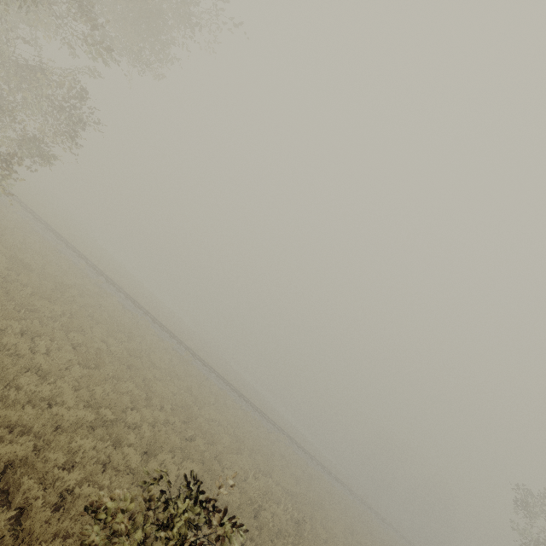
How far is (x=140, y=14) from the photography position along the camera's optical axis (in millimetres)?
12883

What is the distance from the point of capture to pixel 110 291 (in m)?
24.0

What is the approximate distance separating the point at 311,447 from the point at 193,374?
31625 mm

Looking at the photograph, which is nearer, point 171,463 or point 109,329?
point 171,463

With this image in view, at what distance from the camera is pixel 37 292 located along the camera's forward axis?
1234 cm

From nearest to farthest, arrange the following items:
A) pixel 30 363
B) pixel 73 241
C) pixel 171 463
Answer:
1. pixel 30 363
2. pixel 171 463
3. pixel 73 241

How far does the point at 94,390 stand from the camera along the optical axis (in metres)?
9.73

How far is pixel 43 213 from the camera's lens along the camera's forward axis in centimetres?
3041

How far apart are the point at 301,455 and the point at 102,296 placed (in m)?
26.0

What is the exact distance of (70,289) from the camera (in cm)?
1559

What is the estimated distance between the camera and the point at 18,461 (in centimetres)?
525

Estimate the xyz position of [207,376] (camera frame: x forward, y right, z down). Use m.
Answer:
(26.23, -6.27, 9.96)

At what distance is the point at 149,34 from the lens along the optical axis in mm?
14250

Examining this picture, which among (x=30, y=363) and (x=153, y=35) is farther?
(x=153, y=35)

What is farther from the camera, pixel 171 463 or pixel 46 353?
pixel 46 353

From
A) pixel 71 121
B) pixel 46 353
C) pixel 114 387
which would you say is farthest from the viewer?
pixel 71 121

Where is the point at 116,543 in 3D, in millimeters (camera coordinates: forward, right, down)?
(3338, -1914, 3301)

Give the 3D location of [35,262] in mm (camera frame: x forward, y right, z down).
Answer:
(15727, -13687, -614)

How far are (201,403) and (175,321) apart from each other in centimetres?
2602

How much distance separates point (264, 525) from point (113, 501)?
959 centimetres

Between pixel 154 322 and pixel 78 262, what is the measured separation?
8269 mm
